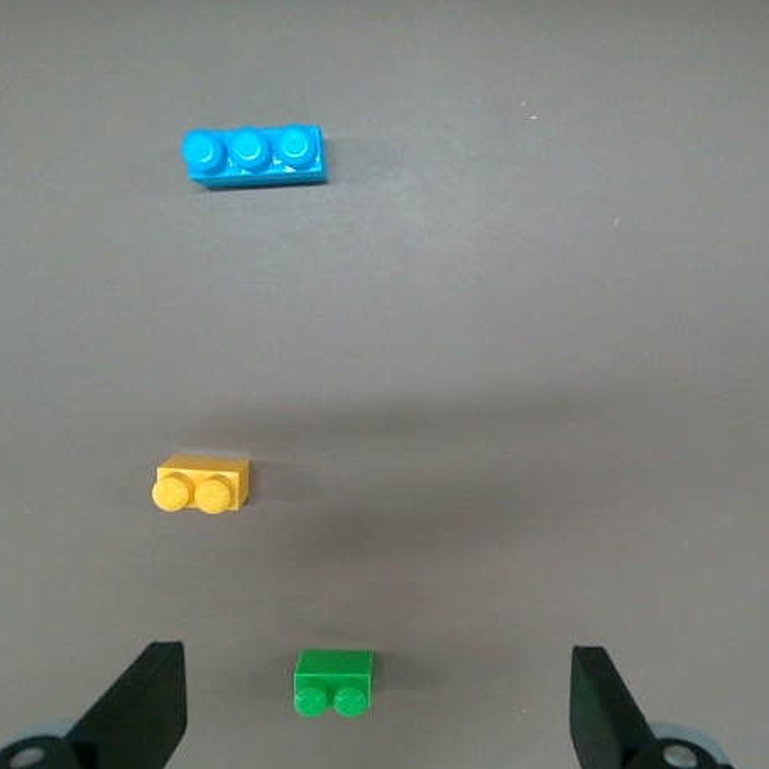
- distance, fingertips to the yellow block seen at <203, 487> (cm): 35.5
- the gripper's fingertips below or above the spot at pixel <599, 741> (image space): above
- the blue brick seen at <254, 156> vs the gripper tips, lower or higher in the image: higher
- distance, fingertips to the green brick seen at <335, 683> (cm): 40.8
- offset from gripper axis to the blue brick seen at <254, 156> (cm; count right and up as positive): (-10.5, 21.2)
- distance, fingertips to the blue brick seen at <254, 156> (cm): 38.3
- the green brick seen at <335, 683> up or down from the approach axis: down
